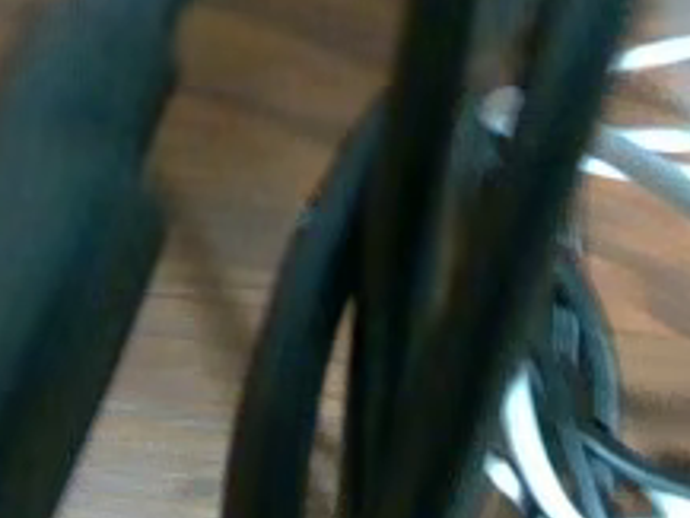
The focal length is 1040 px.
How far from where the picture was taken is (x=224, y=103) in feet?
0.514

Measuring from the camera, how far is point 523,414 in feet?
0.561

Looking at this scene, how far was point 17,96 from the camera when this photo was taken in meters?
0.144

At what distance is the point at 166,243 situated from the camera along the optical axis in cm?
15.5

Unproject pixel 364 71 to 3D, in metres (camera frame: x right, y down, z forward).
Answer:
(0.003, -0.030, 0.164)

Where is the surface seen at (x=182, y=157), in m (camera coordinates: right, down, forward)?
(-0.025, -0.015, 0.155)

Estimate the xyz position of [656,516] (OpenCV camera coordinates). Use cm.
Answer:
(5.4, 4.5, 18.2)

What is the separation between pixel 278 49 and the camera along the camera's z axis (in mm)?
159

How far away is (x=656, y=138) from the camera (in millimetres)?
181

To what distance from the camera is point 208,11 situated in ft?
0.510

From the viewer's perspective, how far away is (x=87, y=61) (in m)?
0.146

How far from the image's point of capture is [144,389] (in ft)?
0.507
